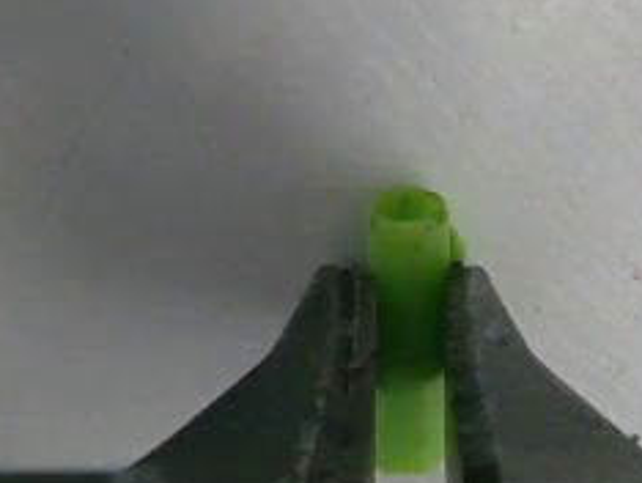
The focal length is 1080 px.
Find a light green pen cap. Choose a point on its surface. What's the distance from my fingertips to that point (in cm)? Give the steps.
Where the fingertips would meet: pixel (416, 289), depth ~ 14.9 cm
Light green pen cap: pixel (410, 237), depth ~ 13.7 cm
Forward = object depth - fingertip depth = 13.7 - 14.9 = -1.2 cm
Right of the fingertips ~ -0.1 cm
Down from the fingertips ~ -0.8 cm
Total distance = sqrt(forward**2 + right**2 + down**2) = sqrt((-1.2)**2 + (-0.1)**2 + (-0.8)**2) = 1.4 cm
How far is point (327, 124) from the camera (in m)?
0.140
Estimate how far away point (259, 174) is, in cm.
14.2
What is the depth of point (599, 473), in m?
0.078
